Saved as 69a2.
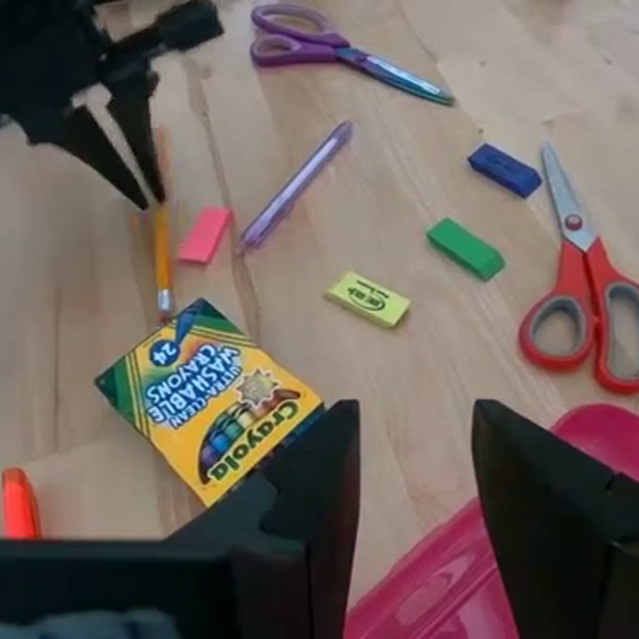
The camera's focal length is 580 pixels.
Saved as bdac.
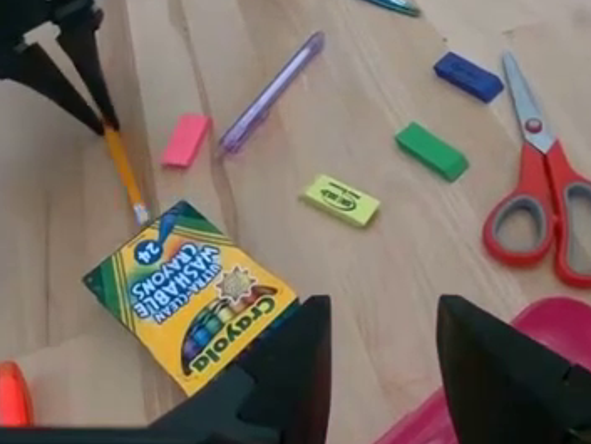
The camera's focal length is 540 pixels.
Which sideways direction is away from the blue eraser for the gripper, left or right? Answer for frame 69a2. Left
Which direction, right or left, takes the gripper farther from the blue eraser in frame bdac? Left
